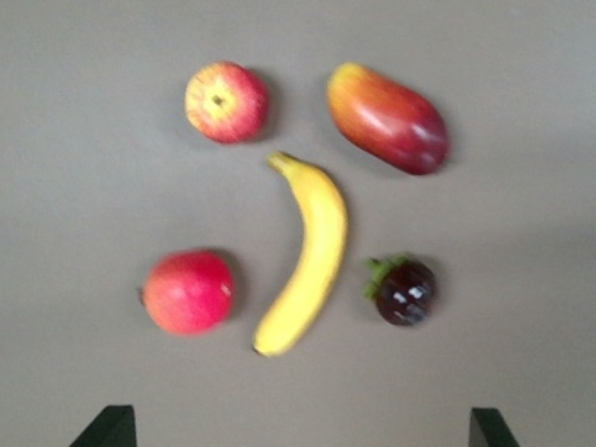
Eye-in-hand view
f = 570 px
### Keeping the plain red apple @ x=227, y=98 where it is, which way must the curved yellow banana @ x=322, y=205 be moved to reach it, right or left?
left

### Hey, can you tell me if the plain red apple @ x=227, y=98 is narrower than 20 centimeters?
yes

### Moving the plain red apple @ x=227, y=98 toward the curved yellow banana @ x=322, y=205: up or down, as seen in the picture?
down

